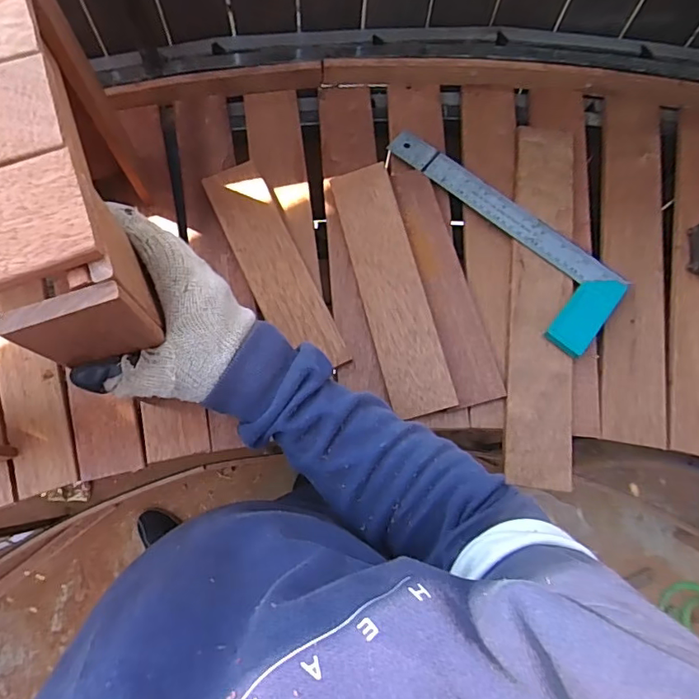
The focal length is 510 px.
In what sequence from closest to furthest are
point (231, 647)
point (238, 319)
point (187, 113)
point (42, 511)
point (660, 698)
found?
point (660, 698) < point (231, 647) < point (238, 319) < point (187, 113) < point (42, 511)

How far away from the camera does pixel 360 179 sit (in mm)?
569

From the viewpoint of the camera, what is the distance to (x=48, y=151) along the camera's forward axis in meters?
0.258

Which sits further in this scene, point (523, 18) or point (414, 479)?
point (523, 18)

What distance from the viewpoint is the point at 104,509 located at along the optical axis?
49.58 inches

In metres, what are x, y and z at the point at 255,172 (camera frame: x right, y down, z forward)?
(-0.108, -0.204, 0.569)

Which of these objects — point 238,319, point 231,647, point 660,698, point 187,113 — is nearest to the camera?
point 660,698

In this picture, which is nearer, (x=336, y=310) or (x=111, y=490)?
(x=336, y=310)

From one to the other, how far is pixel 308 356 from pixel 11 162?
226 millimetres

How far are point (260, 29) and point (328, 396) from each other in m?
0.477

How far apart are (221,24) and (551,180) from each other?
0.429 m

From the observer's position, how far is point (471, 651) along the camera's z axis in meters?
0.208

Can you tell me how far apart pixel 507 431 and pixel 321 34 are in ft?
1.672

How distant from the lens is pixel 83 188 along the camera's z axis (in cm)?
25.6

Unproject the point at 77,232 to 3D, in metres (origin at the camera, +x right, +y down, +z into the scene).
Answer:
(-0.140, -0.060, 0.248)

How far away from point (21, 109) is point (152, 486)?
3.873 ft

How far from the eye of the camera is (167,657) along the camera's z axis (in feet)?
0.832

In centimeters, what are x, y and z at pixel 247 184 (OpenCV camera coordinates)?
(-11.6, -18.8, 56.0)

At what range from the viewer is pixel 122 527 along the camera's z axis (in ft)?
4.180

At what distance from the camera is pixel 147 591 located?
1.004 ft

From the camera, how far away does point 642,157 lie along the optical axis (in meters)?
0.642

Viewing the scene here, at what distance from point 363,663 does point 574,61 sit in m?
0.701

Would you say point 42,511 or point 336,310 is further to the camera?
point 42,511
